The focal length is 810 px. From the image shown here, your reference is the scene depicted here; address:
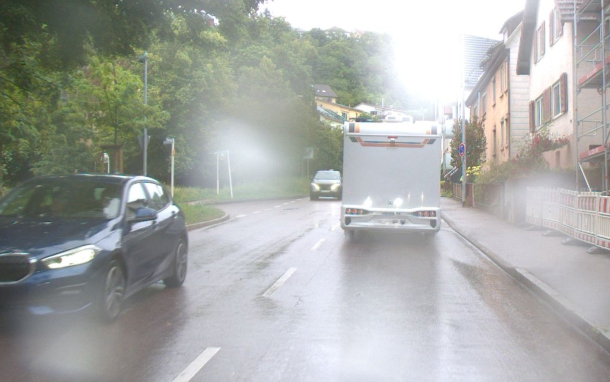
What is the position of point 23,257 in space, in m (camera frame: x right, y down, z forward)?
(-2.69, 0.60, 7.97)

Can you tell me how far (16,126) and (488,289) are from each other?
2120 centimetres

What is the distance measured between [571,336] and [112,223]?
476 cm

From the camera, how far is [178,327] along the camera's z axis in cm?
800

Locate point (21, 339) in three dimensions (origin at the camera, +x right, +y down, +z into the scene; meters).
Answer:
(-2.67, 1.33, 7.87)

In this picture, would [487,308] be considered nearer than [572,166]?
Yes

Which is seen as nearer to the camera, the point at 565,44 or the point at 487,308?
the point at 487,308

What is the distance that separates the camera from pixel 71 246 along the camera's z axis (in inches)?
319

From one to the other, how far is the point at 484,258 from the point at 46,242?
8.91 metres

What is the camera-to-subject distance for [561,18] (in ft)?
85.9

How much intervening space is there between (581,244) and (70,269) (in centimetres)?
1177

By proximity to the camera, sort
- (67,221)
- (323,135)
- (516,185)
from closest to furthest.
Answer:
(67,221) → (516,185) → (323,135)

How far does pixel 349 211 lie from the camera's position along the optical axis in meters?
17.5

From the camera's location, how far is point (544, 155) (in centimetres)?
2637

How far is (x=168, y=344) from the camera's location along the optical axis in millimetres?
7267

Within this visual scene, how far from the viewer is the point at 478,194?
111ft

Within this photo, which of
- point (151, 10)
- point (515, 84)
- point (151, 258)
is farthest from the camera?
point (515, 84)

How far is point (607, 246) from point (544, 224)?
22.1ft

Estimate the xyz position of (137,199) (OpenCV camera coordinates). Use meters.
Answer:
(-1.92, 0.09, 9.44)

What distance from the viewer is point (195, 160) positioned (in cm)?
6038

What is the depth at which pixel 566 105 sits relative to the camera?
2718cm

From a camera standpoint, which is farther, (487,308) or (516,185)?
(516,185)

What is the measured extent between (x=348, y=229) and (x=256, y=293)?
747 centimetres
